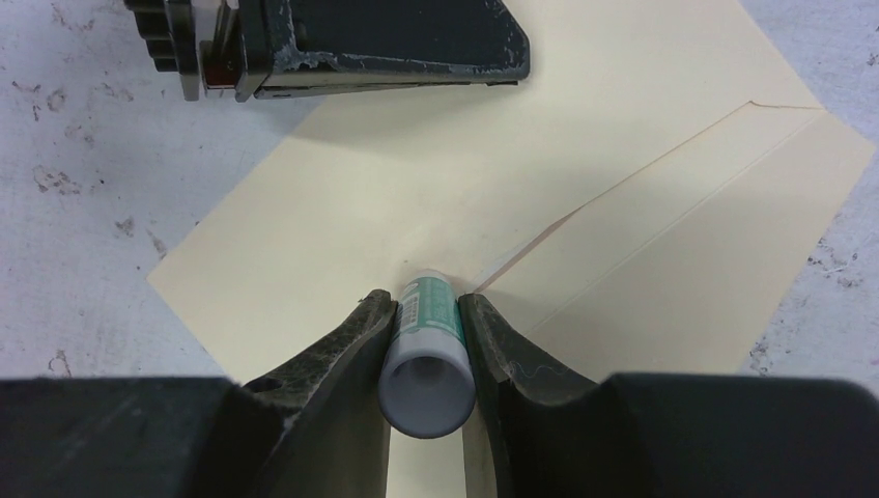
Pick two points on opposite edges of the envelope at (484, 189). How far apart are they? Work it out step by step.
True size ≈ 20.8 cm
Edges: (234, 190), (848, 188)
Apparent size = √((848 - 234)² + (190 - 188)²) = 614 px
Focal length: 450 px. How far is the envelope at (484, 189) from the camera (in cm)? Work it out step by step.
Depth = focal length × true size / apparent size = 450 × 20.8 / 614 = 15.2 cm
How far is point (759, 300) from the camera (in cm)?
14.8
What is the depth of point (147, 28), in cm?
8.3
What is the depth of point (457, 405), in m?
0.092
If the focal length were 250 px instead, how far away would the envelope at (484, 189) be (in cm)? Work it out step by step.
Depth = focal length × true size / apparent size = 250 × 20.8 / 614 = 8.5 cm
